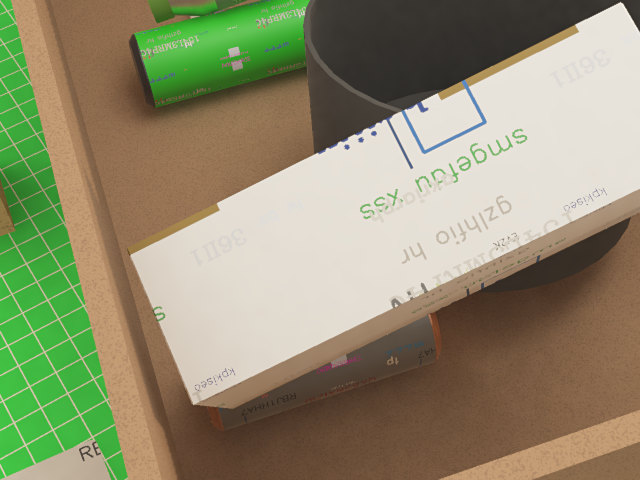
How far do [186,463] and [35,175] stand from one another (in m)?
0.249

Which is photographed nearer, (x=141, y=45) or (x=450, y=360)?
(x=450, y=360)

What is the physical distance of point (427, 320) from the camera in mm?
574

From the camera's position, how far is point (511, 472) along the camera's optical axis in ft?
1.112

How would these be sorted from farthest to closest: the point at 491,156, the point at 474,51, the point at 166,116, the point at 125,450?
the point at 166,116, the point at 474,51, the point at 491,156, the point at 125,450

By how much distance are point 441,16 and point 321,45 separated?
10.2 cm

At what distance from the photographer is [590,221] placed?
17.27 inches

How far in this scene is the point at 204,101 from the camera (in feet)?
2.463

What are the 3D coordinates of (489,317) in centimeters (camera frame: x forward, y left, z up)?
(63.0, -10.2, -4.7)

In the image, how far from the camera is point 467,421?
1.933ft

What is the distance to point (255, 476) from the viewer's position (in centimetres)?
57.6

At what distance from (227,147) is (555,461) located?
1.409ft

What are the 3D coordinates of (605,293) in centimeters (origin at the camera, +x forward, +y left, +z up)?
(63.6, -17.3, -3.2)

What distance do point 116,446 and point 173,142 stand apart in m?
0.229

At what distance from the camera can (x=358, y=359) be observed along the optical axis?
1.867 feet

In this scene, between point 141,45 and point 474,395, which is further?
point 141,45

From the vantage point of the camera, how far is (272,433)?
1.938ft

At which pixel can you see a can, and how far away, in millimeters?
[219,50], 717 millimeters
